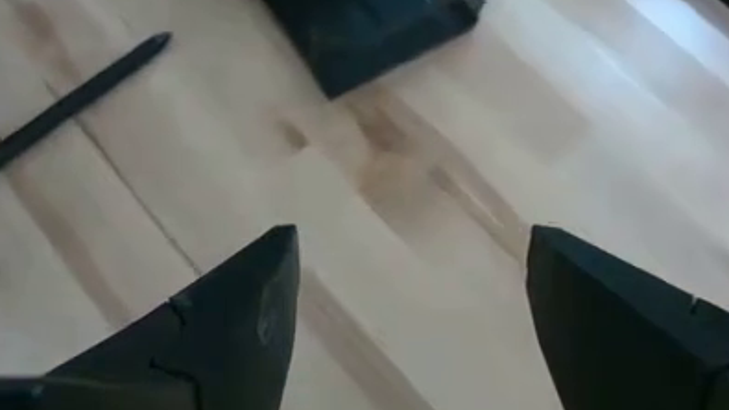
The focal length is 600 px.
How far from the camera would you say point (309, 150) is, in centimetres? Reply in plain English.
Point (309, 150) has a depth from the camera of 31.9 centimetres.

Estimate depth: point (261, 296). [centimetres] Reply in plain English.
Seen from the camera, point (261, 296) lies at a depth of 8.0 centimetres.

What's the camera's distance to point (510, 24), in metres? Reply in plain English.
In camera coordinates, point (510, 24) has a depth of 0.360 metres.

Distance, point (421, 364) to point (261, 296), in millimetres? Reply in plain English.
Measured in 3D, the distance from point (421, 364) to point (261, 296) is 220 millimetres.

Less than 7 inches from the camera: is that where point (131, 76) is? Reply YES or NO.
NO

